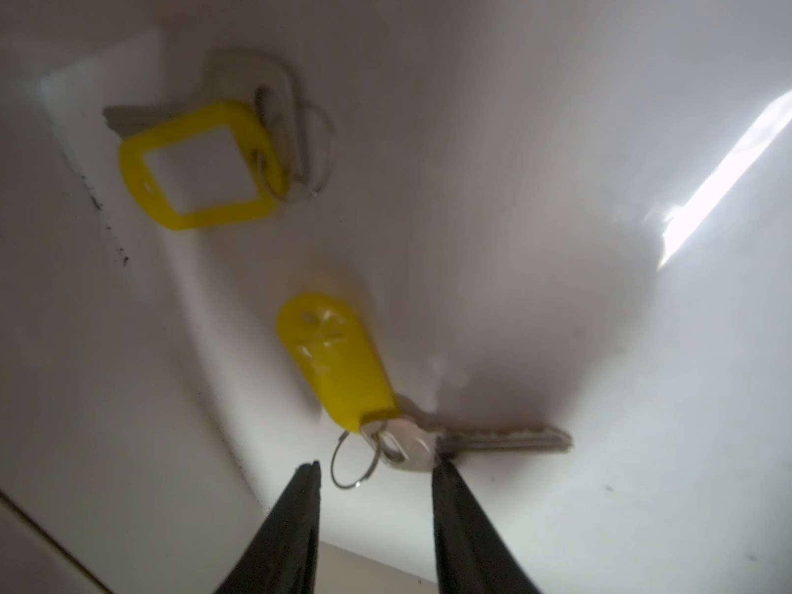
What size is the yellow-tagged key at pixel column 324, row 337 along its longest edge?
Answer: 0.040 m
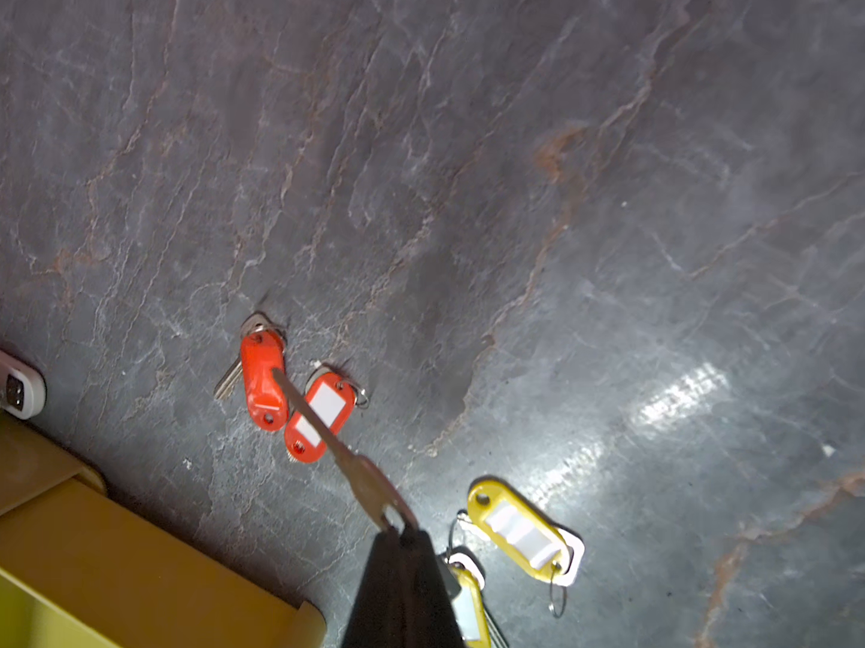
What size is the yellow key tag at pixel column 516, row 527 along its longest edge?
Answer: 0.052 m
